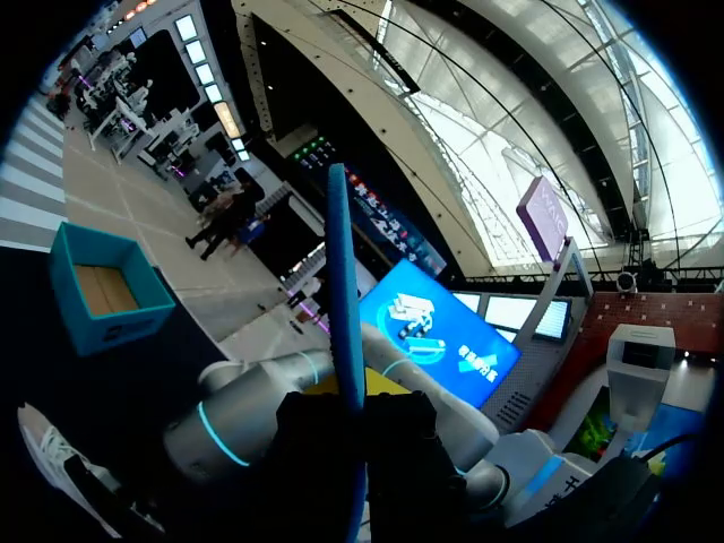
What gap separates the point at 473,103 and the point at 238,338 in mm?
6895

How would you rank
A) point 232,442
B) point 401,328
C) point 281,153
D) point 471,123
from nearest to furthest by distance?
point 232,442, point 401,328, point 471,123, point 281,153

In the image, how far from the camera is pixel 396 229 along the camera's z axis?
24.816ft

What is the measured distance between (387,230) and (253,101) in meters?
6.71

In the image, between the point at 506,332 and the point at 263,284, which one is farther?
the point at 263,284

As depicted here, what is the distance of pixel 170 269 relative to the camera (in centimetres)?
245.0

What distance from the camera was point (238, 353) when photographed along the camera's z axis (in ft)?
8.32

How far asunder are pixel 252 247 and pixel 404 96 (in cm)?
674.9

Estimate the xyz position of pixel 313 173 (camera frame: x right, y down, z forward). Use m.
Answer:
(-1.537, -3.475, 7.408)

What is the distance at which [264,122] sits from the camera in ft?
22.17

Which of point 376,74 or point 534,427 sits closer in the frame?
point 534,427

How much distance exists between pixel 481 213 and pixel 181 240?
22.750ft

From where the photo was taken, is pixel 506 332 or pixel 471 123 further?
pixel 471 123

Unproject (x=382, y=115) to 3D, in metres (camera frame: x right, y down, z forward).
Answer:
(0.708, -4.933, 6.104)

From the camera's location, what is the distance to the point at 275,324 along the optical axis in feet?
15.26

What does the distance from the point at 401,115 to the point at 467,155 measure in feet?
8.04

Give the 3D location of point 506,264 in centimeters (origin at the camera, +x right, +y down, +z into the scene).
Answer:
(362.0, -32.4, 512.9)

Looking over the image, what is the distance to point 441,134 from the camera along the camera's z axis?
5.56 meters

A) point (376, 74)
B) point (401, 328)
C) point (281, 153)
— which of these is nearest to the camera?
point (401, 328)

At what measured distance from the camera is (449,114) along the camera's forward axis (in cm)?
498.8

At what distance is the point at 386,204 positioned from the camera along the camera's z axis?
24.511 feet

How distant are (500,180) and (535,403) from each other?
535.7cm

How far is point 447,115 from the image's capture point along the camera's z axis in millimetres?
5056
